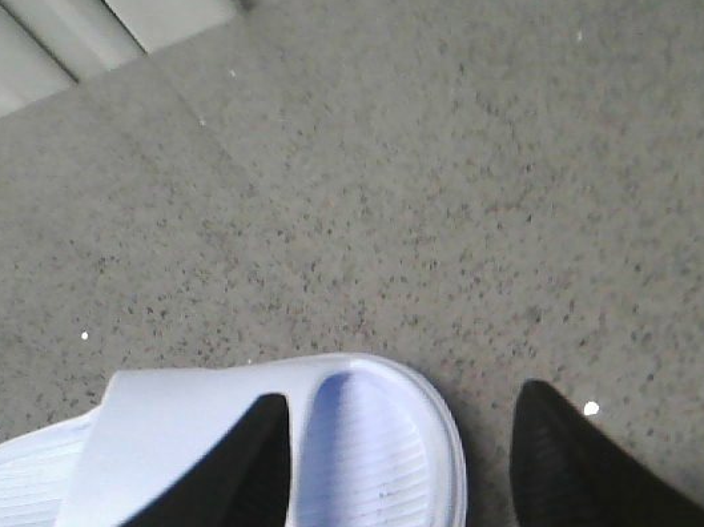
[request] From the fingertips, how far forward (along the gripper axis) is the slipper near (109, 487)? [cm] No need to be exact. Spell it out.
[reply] Seven centimetres.
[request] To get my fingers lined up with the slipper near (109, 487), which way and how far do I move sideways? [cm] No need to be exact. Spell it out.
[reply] Left nine centimetres.
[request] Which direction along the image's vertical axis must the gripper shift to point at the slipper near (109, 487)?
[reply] Down.
